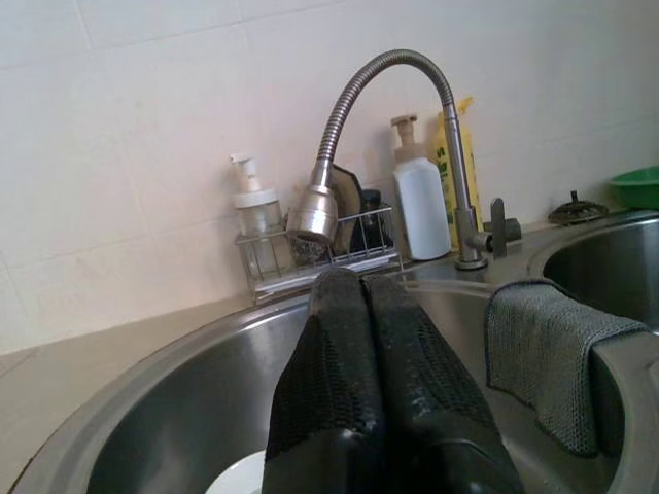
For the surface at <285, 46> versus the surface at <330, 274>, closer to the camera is the surface at <330, 274>.
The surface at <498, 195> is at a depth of 61.3 cm.
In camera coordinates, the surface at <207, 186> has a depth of 55.0 cm.
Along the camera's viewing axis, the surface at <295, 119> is 55.3 cm out.
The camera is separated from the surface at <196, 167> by 54.4 cm.
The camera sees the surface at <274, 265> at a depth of 52.7 cm.
